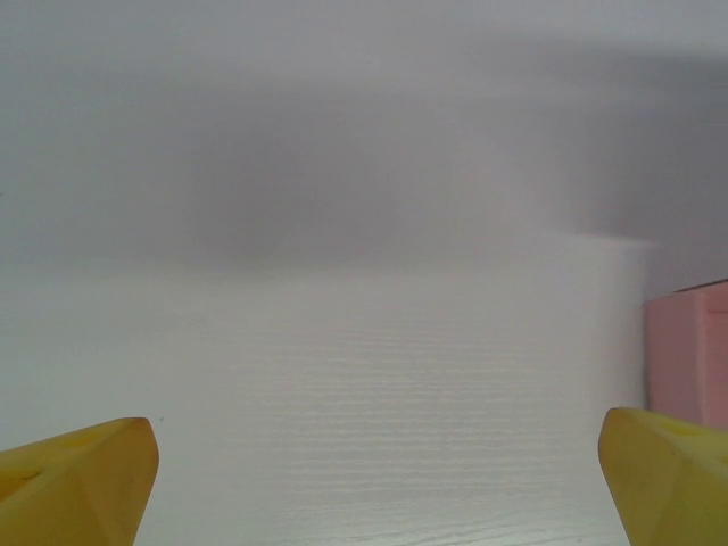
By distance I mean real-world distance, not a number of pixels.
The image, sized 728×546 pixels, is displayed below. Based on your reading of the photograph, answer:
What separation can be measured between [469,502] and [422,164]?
6.68 inches

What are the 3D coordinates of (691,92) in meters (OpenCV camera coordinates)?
(0.201, -0.110, 0.269)

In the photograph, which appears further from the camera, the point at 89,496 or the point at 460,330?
the point at 460,330

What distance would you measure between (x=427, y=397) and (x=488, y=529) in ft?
0.227

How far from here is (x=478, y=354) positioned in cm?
22.4

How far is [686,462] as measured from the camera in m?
0.068

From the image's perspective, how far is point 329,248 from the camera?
0.723ft

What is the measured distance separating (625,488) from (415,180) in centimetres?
17.4

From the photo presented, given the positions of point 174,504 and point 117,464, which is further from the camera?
point 174,504

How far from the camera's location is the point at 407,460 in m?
0.211

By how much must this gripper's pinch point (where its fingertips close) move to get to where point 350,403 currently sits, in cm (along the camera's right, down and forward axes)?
(-0.6, 2.7, 11.8)

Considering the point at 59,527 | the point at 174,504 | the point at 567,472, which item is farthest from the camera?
the point at 567,472

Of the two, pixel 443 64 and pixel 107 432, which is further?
pixel 443 64

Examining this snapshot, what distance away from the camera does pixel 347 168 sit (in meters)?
0.228

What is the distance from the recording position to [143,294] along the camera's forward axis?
0.204 m

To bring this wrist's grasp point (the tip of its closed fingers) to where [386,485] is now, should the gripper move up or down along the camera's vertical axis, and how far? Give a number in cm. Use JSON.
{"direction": "down", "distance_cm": 6.5}

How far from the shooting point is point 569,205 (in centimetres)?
24.5

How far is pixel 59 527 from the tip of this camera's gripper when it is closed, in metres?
0.054

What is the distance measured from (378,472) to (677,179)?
237mm

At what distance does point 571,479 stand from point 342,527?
0.117 m

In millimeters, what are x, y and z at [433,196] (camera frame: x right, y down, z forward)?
(38, -40, 233)

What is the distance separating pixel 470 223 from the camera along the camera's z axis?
234 millimetres

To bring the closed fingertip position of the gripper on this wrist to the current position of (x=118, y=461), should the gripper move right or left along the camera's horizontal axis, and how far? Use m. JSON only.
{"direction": "left", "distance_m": 0.047}

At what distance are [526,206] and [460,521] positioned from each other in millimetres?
163

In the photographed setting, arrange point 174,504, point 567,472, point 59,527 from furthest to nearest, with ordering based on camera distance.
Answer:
1. point 567,472
2. point 174,504
3. point 59,527

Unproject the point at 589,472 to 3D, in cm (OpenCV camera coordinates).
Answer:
(11.7, 10.1, 22.5)

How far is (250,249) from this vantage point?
0.214 meters
